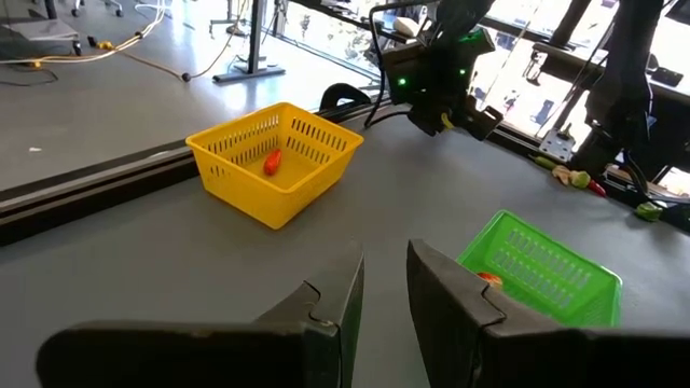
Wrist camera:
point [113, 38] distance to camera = 2.95 m
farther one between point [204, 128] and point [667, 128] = point [204, 128]
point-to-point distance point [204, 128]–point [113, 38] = 1.65 m
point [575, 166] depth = 0.60 m
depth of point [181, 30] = 3.57 m
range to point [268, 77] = 3.13 m
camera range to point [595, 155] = 0.57 m
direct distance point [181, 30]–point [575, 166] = 4.01 m
